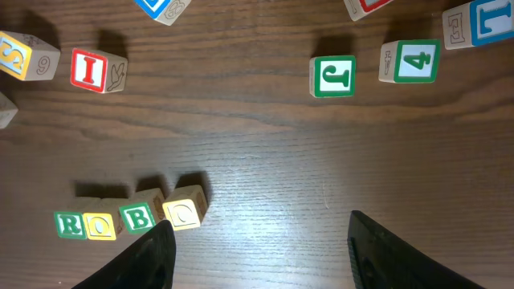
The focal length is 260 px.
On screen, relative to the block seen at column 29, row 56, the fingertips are lower.
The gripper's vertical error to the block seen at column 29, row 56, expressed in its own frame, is 0.048 m up.
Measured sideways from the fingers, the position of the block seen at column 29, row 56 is 0.184 m to the left.
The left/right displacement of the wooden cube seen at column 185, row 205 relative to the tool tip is 0.063 m to the left.
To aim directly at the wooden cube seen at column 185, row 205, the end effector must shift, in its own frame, down.
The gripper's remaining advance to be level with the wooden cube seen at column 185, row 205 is 0.118 m.
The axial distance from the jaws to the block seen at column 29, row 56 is 0.147 m.
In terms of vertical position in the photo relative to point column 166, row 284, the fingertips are further up.
